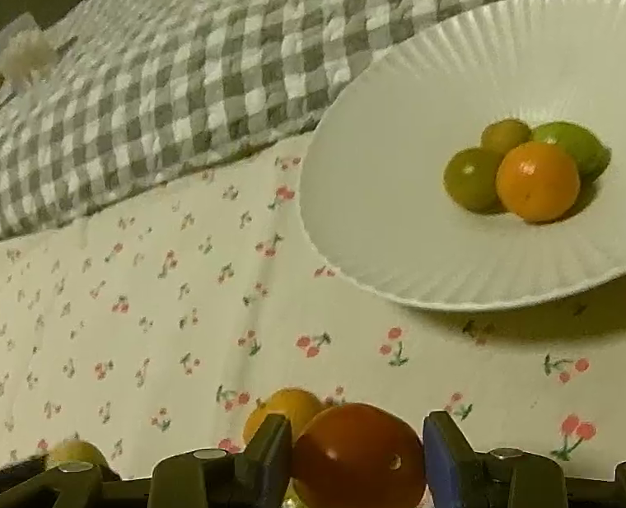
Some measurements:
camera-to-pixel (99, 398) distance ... 34 centimetres
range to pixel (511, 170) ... 25 centimetres
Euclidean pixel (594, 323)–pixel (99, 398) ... 27 centimetres
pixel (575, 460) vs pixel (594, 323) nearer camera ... Pixel (575, 460)
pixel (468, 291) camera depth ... 22 centimetres
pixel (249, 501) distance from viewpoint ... 9 centimetres
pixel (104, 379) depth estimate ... 35 centimetres
